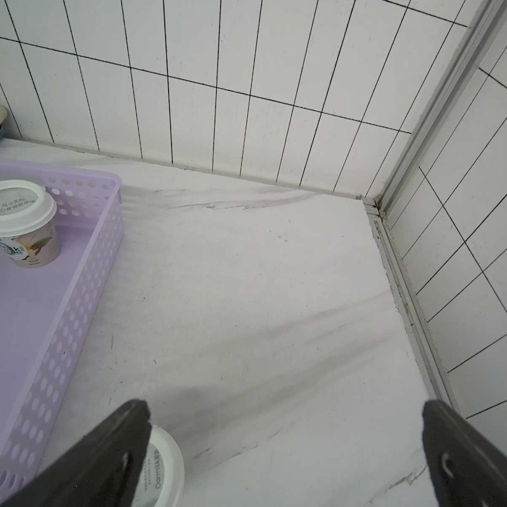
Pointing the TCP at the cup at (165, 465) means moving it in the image down.
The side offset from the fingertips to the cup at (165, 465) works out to 8.4 cm to the left.
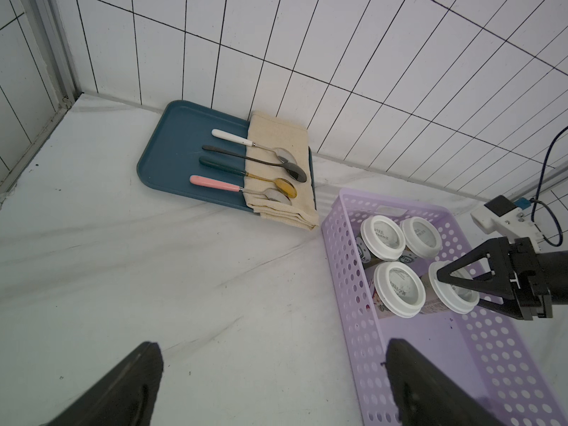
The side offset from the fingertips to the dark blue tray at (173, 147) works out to 16.5 cm to the left.
